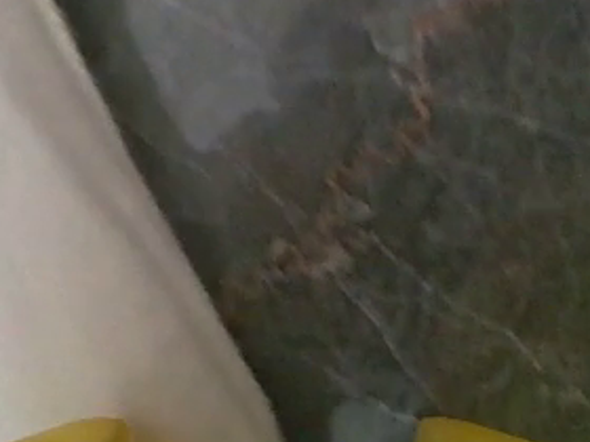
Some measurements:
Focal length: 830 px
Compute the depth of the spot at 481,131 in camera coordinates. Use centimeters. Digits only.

8.7

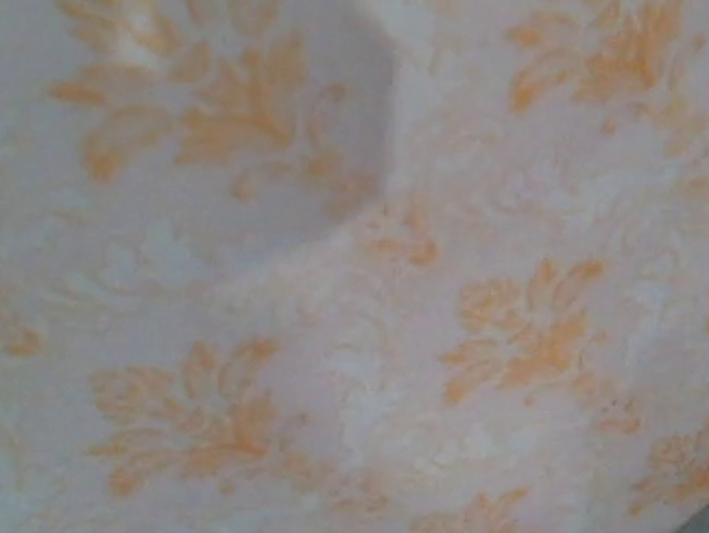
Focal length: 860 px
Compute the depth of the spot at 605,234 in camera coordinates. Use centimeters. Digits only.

23.0

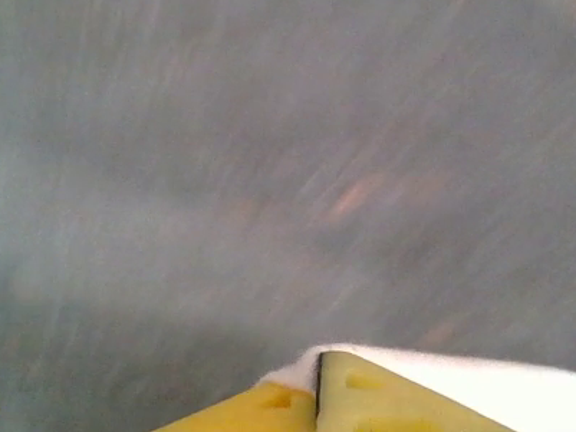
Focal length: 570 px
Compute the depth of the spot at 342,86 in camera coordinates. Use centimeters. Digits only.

37.6

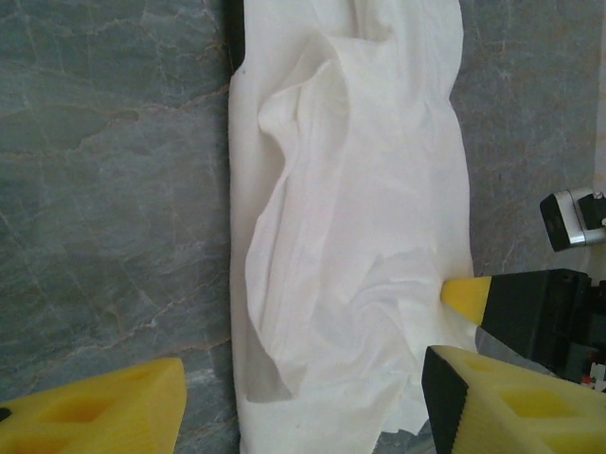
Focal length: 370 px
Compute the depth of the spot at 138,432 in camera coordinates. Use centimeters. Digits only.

6.8

